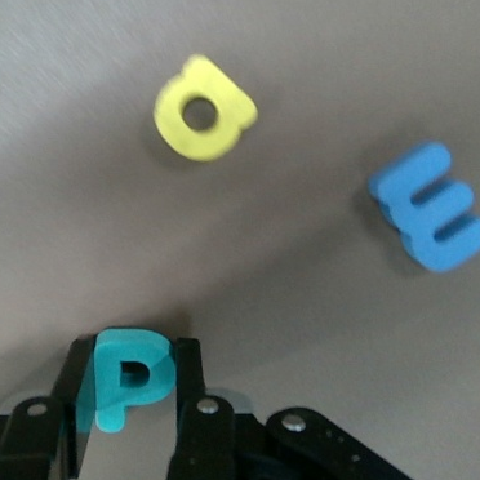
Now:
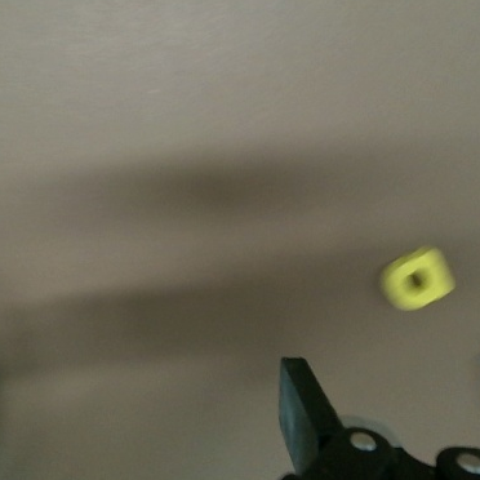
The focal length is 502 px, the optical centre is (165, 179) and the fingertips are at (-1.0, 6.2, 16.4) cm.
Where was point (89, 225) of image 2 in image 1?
out of view
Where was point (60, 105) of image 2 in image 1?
out of view
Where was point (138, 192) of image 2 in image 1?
out of view
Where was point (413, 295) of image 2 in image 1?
[204, 135]
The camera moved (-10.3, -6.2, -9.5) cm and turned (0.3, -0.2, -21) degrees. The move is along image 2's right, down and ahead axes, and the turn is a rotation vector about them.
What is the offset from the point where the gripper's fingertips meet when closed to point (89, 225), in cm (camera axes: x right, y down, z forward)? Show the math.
Match in image 1: out of view, so can't triangulate
Estimated depth ~ 24.5 cm
Right of the camera = (x - centre x) * depth / focal length = (89 - 165) * 24.5 / 502 = -3.7 cm
Down from the camera = (y - centre y) * depth / focal length = (225 - 179) * 24.5 / 502 = 2.2 cm
From the fingertips = (right, down, depth) - fingertips = (-3.7, 2.2, 24.5) - (-1.0, 6.2, 16.4) = (-2.7, -4.0, 8.1) cm
Between the fingers? no
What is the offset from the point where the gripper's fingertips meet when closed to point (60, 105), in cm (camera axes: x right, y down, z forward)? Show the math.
Match in image 1: out of view, so can't triangulate
Estimated depth ~ 23.7 cm
Right of the camera = (x - centre x) * depth / focal length = (60 - 165) * 23.7 / 502 = -5.0 cm
Down from the camera = (y - centre y) * depth / focal length = (105 - 179) * 23.7 / 502 = -3.5 cm
From the fingertips = (right, down, depth) - fingertips = (-5.0, -3.5, 23.7) - (-1.0, 6.2, 16.4) = (-4.0, -9.7, 7.3) cm
Between the fingers? no
